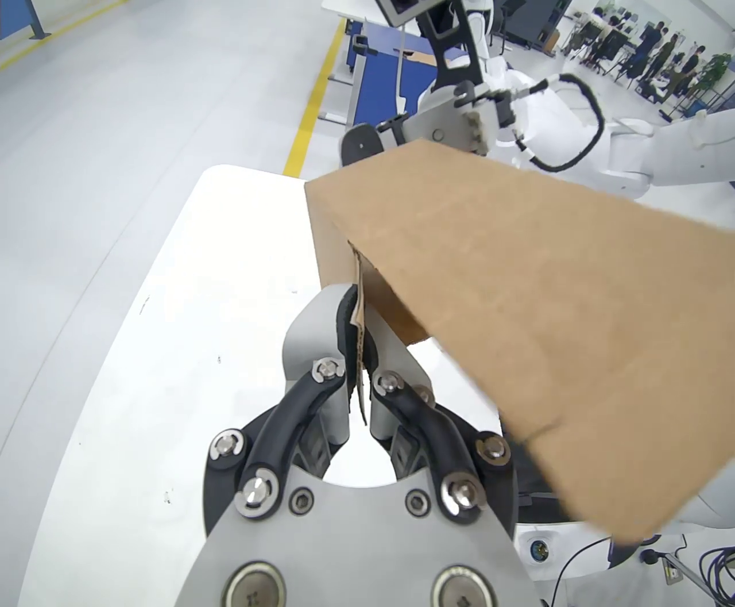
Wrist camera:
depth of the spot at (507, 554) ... 2.0 inches
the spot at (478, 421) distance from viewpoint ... 17.1 inches
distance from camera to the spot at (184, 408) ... 13.8 inches
